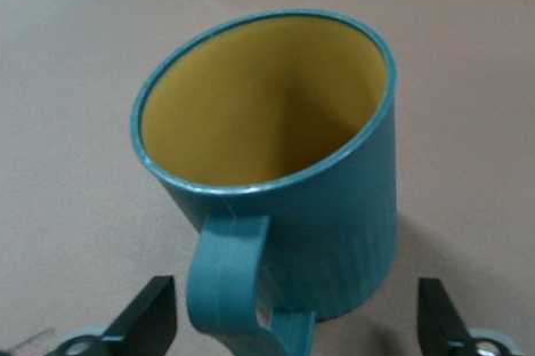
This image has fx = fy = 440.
[request] Moving straight at a fixed speed, which of the handle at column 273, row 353 or the teal cup would take the camera more seconds to touch?
[reply] the teal cup
[request] Would the teal cup need a longer hook than the handle to pull it in to the camera?
[reply] yes
